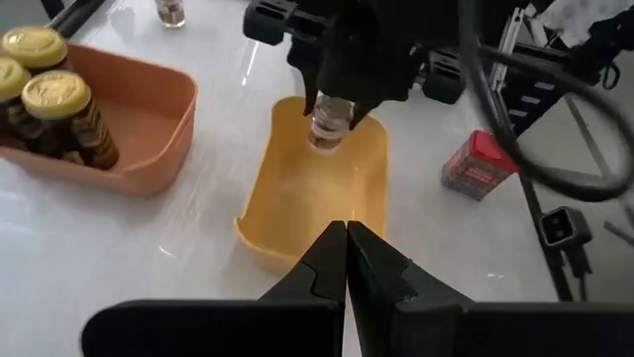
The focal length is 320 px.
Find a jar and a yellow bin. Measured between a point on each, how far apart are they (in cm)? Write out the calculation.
Jar: pixel (57, 99), depth ≈ 28.2 cm
Yellow bin: pixel (315, 188), depth ≈ 41.8 cm
Gap across the image ≈ 24.2 cm
Depth gap = 41.8 - 28.2 = 13.6 cm
Total distance = √(gap across the image² + depth gap²) = √(24.2² + 13.6²) = 27.8 cm
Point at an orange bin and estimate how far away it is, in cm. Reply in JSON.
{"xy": [144, 93], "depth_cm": 40.3}
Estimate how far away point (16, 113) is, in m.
0.30
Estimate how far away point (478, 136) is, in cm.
41.9
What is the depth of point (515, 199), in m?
0.49
